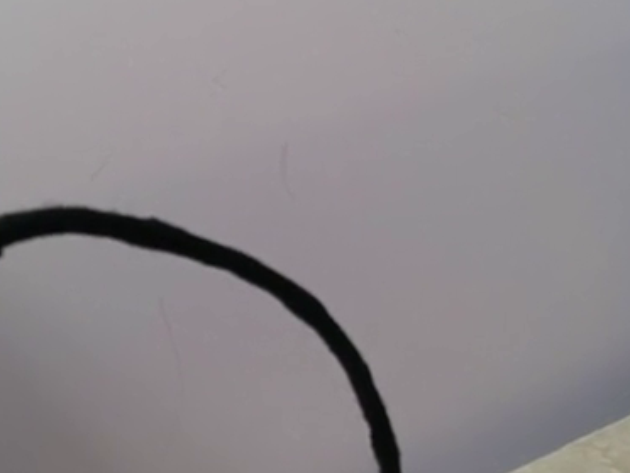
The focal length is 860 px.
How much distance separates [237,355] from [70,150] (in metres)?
0.198

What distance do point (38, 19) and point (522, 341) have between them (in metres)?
0.477

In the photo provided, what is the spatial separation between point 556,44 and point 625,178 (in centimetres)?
14.3

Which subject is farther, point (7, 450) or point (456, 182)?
point (456, 182)

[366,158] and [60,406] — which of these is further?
[366,158]

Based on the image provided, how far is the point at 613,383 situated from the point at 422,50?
376 millimetres

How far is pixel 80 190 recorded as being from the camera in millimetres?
581

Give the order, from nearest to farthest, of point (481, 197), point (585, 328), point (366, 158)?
point (366, 158)
point (481, 197)
point (585, 328)

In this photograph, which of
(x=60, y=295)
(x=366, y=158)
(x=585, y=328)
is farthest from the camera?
(x=585, y=328)

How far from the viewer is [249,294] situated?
0.642 m

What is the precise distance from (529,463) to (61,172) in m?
0.447

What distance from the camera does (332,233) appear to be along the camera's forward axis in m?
0.658

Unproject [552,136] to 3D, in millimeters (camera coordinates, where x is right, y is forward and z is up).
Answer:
(201, 719, 85)

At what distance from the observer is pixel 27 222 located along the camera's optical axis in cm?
17.7

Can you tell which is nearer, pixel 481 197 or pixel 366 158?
pixel 366 158

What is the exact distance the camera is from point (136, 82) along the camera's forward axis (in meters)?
0.583

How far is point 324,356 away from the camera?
675 mm

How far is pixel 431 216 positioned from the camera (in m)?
0.688

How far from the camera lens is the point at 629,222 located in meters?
0.768

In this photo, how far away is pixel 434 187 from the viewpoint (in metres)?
0.685

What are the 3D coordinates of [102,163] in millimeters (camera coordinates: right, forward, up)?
(-146, 584, 51)

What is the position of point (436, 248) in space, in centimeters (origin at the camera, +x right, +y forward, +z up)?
(9.8, 69.5, -0.9)

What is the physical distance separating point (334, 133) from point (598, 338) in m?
0.330
